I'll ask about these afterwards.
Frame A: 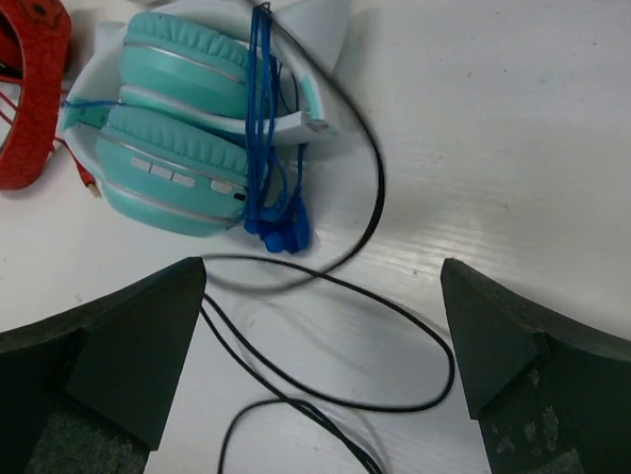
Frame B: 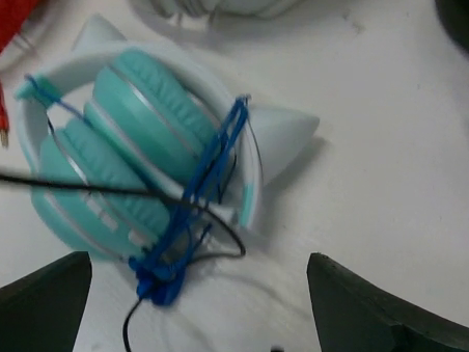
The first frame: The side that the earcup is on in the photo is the left.
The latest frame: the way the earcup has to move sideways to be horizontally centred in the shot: right.
